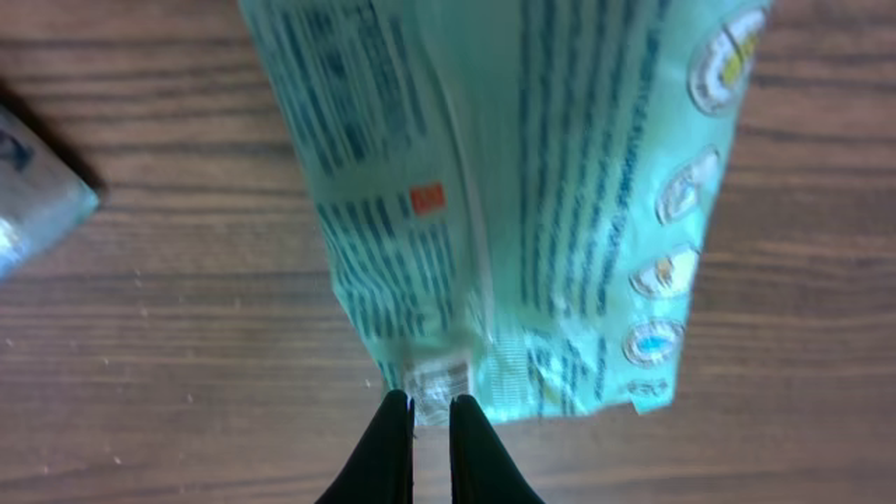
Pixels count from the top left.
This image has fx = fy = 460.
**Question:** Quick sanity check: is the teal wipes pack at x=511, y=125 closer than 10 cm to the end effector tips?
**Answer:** yes

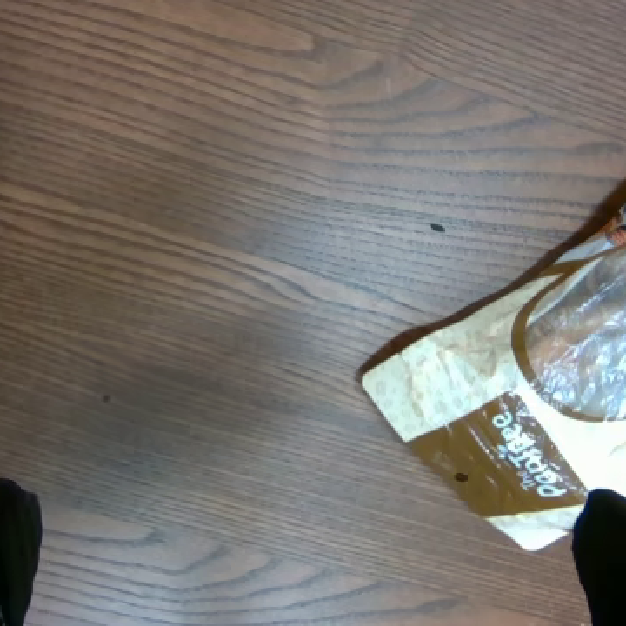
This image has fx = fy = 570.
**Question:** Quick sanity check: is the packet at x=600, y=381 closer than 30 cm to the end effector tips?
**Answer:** yes

